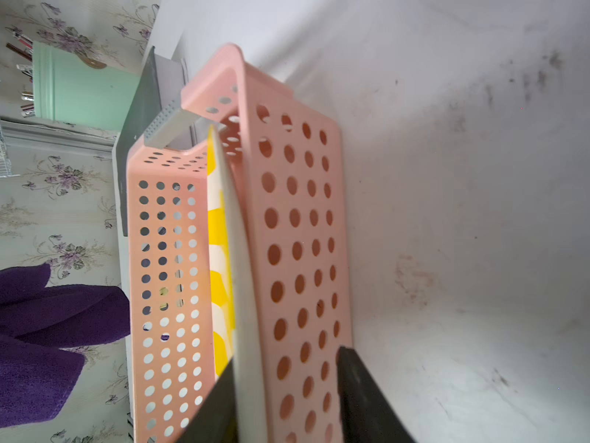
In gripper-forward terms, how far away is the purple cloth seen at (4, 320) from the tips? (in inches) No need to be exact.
approximately 5 in

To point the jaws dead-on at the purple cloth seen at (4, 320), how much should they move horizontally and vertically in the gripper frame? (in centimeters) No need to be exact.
left: 29 cm and down: 11 cm

